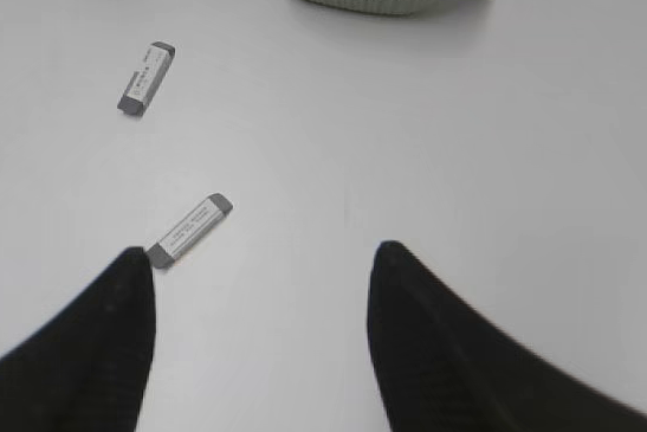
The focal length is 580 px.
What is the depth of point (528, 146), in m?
0.396
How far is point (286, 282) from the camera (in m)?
0.375
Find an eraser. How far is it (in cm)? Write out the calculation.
Location: (143, 84)
Endpoints: (128, 114), (165, 43)
Span in the image = √((165 − 128)² + (114 − 43)²) = 80 px
Actual span ≈ 6.1 cm
Depth = focal length × actual span / span in the image = 580 × 6.1 / 80 = 44.2 cm
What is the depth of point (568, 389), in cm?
7.1
